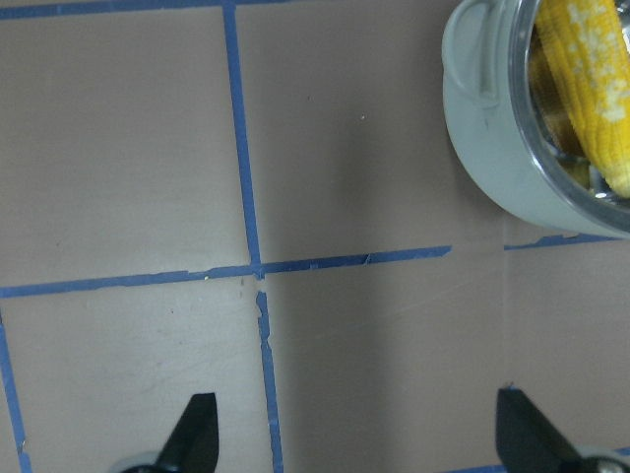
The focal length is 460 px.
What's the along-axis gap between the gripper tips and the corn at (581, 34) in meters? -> 0.18 meters
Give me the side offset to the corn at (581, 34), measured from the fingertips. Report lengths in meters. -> right 0.17 meters
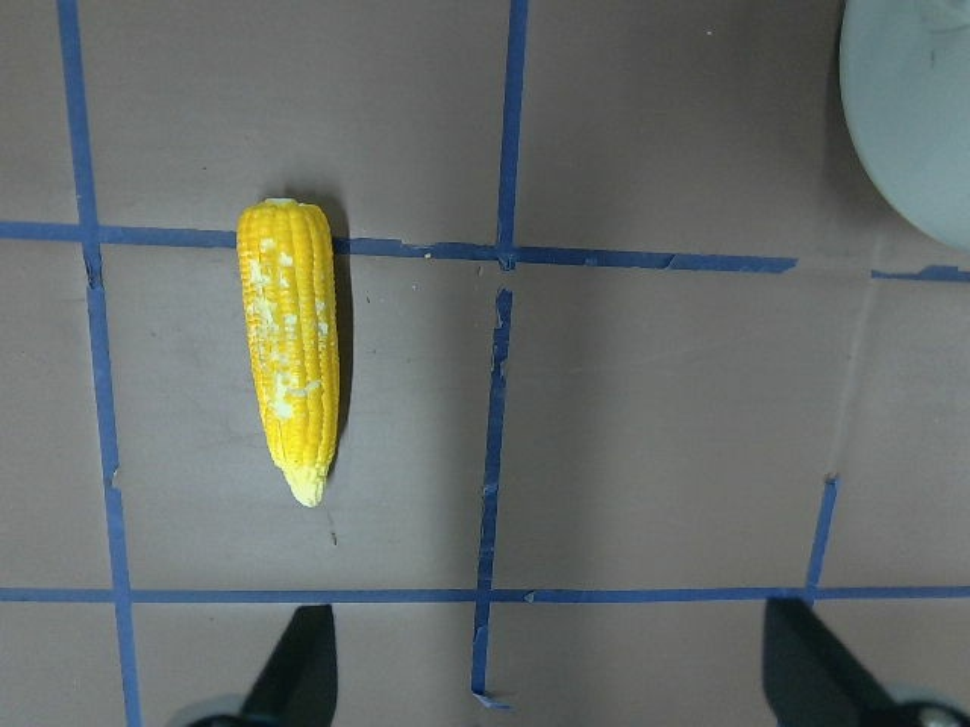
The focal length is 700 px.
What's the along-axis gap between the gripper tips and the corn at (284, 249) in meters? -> 0.22 meters
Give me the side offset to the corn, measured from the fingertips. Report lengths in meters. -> left 0.12 meters
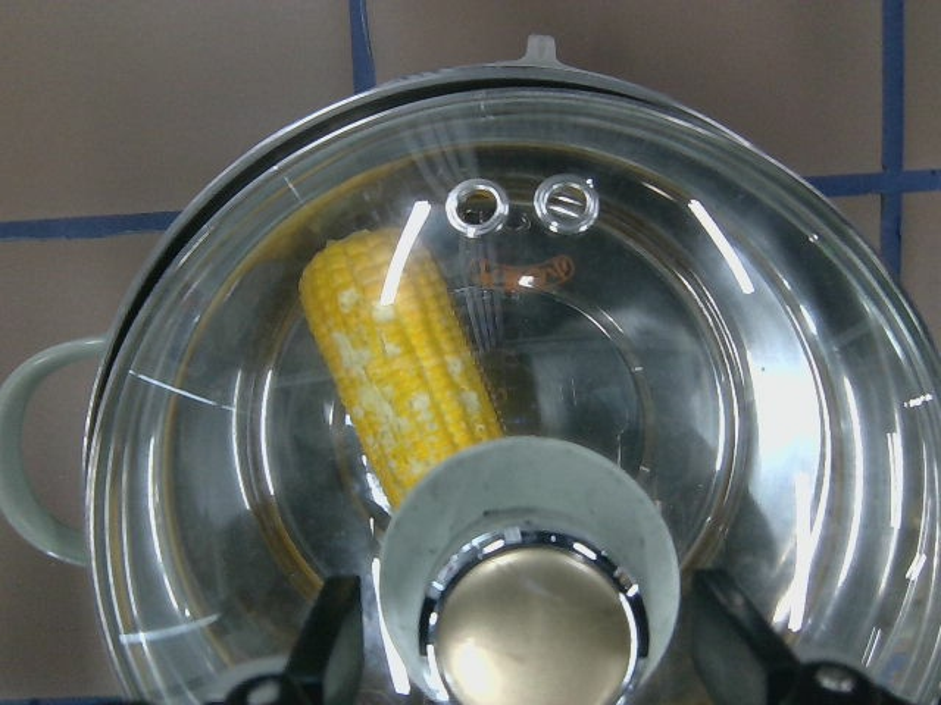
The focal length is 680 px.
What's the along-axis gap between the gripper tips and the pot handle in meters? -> 0.05 meters
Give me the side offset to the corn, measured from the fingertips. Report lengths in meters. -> left 0.04 meters
